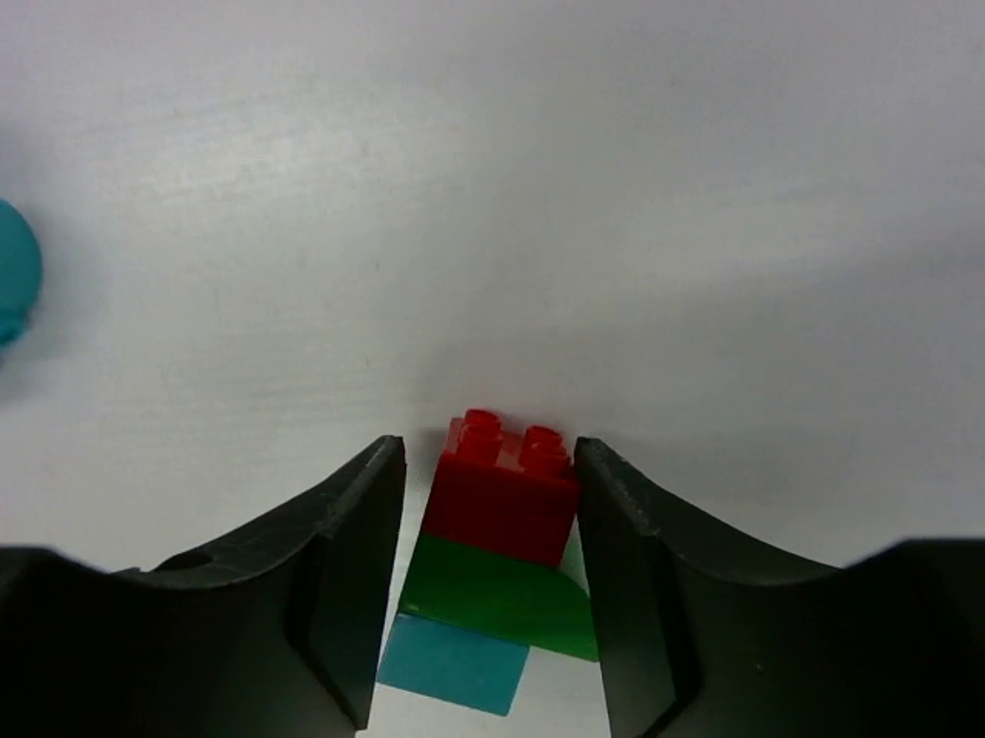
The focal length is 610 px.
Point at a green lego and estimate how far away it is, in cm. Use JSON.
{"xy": [459, 585], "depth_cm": 13.9}
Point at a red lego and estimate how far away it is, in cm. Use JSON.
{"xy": [504, 491], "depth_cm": 13.5}
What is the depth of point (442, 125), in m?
0.147
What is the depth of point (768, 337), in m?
0.151
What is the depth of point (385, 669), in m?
0.143
